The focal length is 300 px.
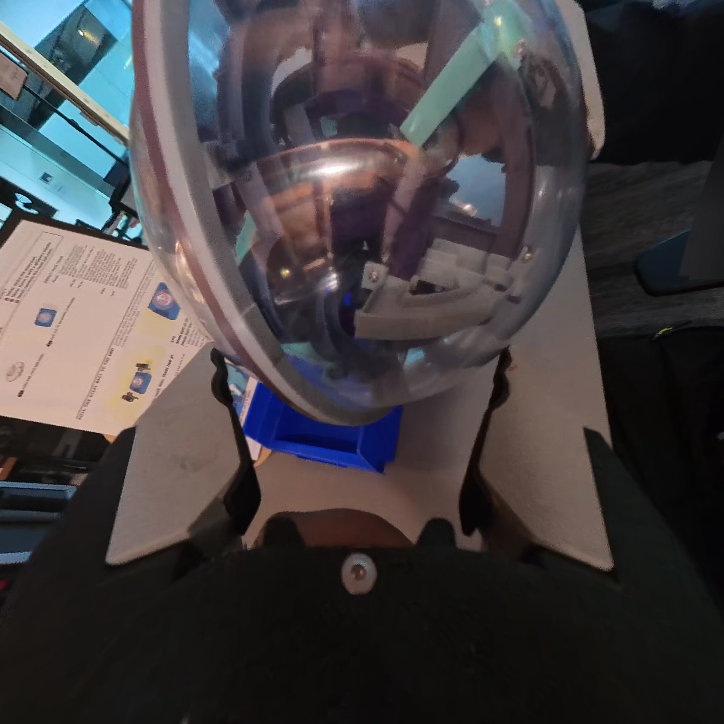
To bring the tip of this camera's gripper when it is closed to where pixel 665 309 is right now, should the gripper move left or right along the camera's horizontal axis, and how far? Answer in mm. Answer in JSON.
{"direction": "right", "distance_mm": 925}

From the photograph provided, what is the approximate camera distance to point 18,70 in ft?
6.228

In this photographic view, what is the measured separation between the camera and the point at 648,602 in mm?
50

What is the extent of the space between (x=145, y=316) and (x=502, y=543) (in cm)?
54.4

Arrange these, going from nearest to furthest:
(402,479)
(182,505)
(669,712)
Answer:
(669,712), (182,505), (402,479)

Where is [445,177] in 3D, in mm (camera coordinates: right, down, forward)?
(21, -47, 78)

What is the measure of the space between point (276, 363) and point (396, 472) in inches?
13.92

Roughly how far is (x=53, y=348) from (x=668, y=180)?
1.752 meters

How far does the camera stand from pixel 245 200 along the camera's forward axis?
0.071 meters

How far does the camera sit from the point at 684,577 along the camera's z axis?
53 mm

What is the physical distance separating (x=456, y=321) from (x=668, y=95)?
0.352 metres

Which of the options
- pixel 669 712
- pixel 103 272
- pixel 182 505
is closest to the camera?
pixel 669 712

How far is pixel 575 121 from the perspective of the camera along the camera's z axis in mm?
82

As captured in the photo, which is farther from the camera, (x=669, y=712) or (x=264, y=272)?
(x=264, y=272)

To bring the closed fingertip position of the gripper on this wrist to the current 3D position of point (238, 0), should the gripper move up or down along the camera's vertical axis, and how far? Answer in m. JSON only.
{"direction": "up", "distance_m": 0.064}

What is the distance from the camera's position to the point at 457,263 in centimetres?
8.3

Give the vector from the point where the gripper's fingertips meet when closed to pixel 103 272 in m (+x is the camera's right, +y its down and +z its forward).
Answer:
(-0.395, -0.123, 0.312)

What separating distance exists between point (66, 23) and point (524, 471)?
830.8 centimetres

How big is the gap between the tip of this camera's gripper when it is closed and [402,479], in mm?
290

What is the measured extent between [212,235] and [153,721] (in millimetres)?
75

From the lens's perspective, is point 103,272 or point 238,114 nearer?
point 238,114

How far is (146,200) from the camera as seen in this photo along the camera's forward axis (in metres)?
0.077

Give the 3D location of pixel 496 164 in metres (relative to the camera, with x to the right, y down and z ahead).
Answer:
(0.034, -0.050, 0.078)

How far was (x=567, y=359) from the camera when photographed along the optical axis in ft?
1.099

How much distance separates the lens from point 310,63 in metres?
0.072

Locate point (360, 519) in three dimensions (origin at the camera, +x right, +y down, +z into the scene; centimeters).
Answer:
(-0.1, 8.0, 15.4)

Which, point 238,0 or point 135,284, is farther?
point 135,284
